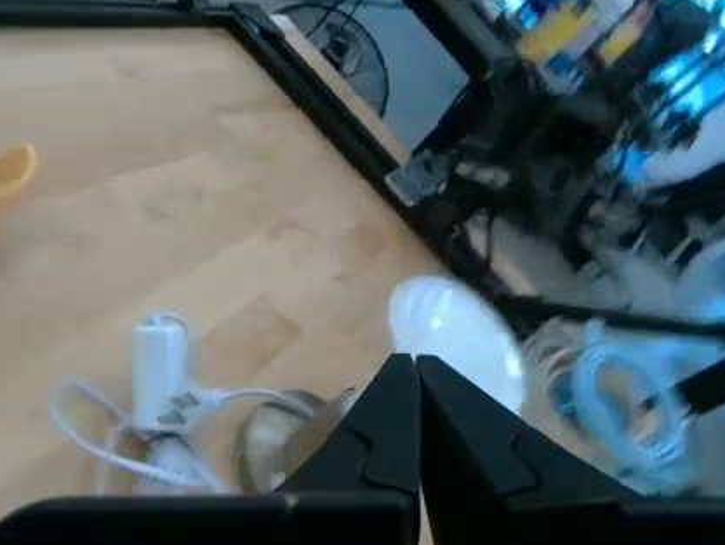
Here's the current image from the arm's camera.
Give the pixel coordinates of the charger. -> x=160, y=356
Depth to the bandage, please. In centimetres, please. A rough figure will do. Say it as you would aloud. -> not visible
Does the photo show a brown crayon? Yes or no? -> no
